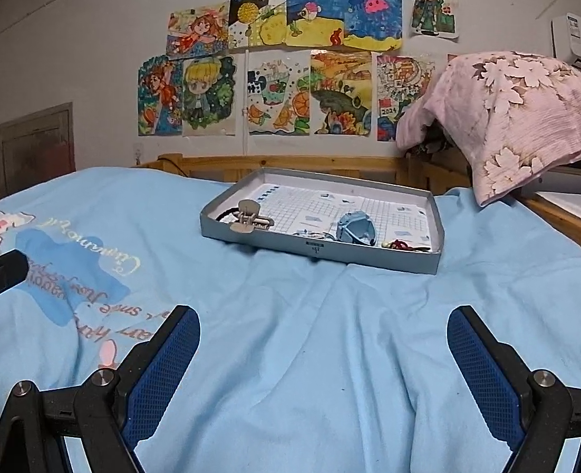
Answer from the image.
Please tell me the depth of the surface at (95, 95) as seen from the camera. I'd say 134.9cm.
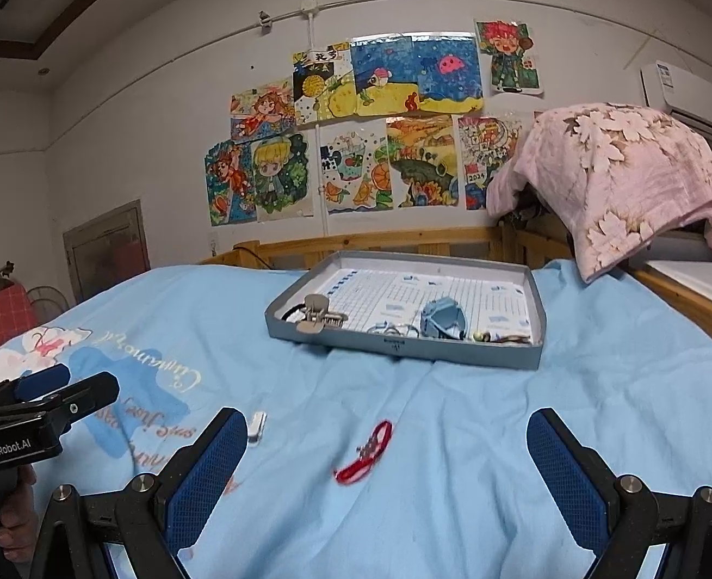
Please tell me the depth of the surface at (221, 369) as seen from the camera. I'd say 38.4cm.
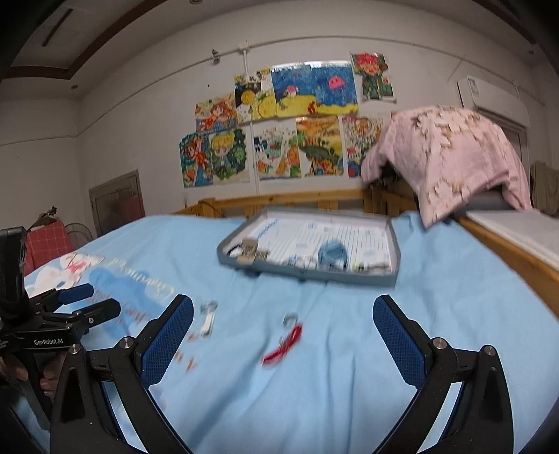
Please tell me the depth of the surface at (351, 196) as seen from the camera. I'd say 118.8cm.
